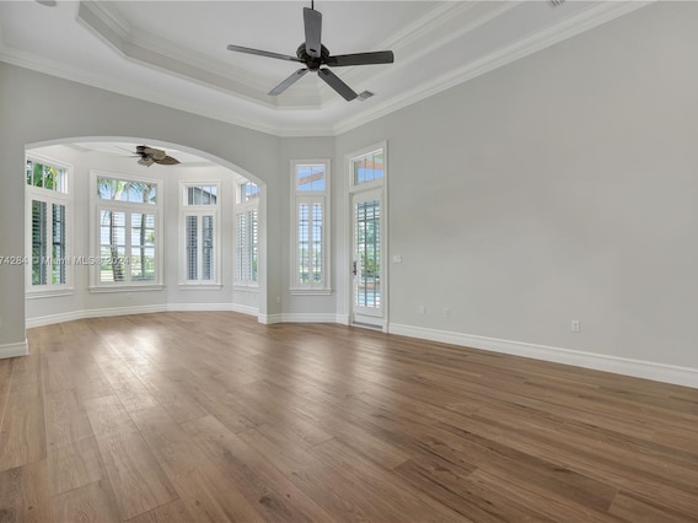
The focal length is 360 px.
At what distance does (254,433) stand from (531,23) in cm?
459

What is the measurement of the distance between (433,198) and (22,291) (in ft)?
16.9

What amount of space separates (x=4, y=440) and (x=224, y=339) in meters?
2.96

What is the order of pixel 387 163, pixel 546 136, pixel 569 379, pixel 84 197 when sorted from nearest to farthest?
pixel 569 379
pixel 546 136
pixel 387 163
pixel 84 197

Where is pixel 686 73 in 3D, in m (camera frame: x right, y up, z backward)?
(2.95, 1.65, -3.01)

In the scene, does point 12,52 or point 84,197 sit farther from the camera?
point 84,197

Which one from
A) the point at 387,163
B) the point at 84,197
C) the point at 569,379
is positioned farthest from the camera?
the point at 84,197

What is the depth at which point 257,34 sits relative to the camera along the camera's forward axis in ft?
14.8

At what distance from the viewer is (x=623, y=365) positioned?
10.9 feet

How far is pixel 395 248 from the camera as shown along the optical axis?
5.56 m

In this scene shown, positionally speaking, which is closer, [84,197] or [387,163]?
[387,163]

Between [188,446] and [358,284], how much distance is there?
4281mm

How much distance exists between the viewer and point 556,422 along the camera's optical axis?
2364 mm

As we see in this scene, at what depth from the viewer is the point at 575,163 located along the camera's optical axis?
3641mm

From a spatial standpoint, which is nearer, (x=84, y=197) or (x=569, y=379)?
(x=569, y=379)

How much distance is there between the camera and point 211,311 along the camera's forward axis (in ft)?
27.6

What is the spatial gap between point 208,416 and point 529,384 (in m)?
2.63

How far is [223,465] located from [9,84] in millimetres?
5030

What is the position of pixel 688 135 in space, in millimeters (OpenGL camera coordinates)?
(2950, 1093, -2995)

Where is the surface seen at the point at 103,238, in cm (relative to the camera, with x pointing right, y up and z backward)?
(-504, 47, -768)

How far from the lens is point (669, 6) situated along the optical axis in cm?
309

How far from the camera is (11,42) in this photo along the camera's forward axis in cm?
414

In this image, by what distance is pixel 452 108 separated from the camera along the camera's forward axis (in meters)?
4.80
